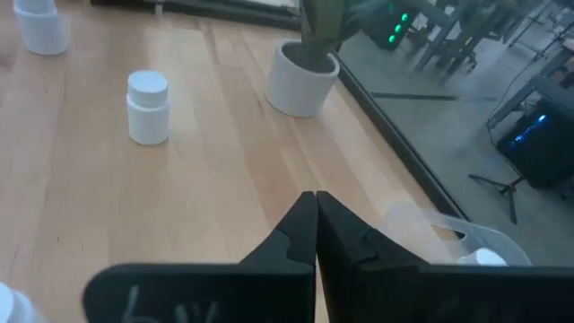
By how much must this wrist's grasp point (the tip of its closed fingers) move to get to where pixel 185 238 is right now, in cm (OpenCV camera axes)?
(-10.0, 5.0, 14.8)

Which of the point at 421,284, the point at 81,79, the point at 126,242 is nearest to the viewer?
the point at 421,284

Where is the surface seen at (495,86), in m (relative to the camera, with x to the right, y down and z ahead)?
(2.339, -0.833, 3.216)

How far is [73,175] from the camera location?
0.263 m

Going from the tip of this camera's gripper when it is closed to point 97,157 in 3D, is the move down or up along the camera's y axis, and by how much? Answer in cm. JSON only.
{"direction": "up", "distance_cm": 2.2}

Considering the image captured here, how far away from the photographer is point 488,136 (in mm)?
2696

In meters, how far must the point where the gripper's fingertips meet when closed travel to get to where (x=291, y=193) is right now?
0.222

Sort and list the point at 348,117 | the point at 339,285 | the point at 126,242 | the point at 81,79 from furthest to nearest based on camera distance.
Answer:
the point at 348,117 > the point at 81,79 > the point at 126,242 > the point at 339,285

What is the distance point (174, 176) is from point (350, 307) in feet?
0.878

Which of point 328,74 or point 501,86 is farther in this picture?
point 501,86

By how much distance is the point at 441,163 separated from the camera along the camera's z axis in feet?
7.038

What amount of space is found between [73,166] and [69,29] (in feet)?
0.828

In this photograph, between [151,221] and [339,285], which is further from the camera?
[151,221]

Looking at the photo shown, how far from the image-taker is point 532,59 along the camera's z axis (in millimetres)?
2774

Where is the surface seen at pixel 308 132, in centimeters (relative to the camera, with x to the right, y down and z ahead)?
(3.1, -4.1, 41.4)

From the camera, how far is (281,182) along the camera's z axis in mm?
336

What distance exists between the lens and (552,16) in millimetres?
2692

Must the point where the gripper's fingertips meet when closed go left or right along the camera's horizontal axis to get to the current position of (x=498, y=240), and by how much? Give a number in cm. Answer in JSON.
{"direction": "right", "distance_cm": 18.5}

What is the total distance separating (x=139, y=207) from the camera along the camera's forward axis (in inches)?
10.32

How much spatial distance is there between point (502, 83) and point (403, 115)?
1.576 m

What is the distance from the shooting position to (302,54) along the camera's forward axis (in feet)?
1.335

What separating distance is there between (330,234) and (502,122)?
11.078 feet

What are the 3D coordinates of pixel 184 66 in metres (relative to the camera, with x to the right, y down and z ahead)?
(-0.150, -0.139, 0.426)

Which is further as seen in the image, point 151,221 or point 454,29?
point 454,29

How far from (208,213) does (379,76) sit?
2867mm

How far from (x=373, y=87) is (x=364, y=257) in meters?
2.775

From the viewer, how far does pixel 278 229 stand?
7.4 centimetres
